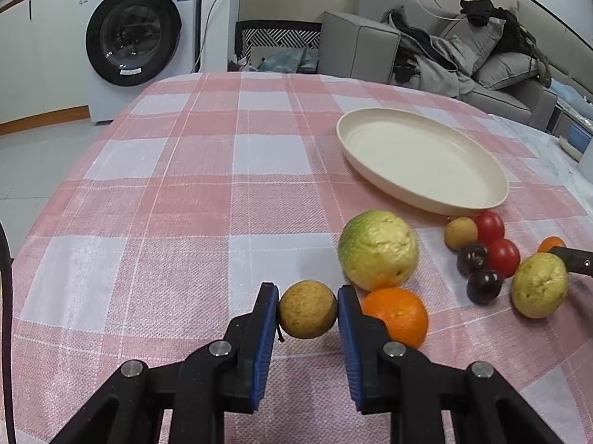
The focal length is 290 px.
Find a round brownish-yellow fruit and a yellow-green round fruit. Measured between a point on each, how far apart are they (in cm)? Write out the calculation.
Round brownish-yellow fruit: at (539, 284), depth ≈ 14.8 cm
Yellow-green round fruit: at (377, 243), depth ≈ 15.3 cm
Offset in the image plane ≈ 12.3 cm
Depth offset = 15.3 - 14.8 = 0.5 cm
Total distance = √(offset in the image plane² + depth offset²) = √(12.3² + 0.5²) = 12.3 cm
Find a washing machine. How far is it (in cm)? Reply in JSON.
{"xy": [138, 4], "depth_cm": 86.8}
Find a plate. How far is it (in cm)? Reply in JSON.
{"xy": [422, 161], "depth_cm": 30.9}
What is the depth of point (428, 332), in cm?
15.9
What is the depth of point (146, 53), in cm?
106.9
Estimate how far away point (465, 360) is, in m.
0.144
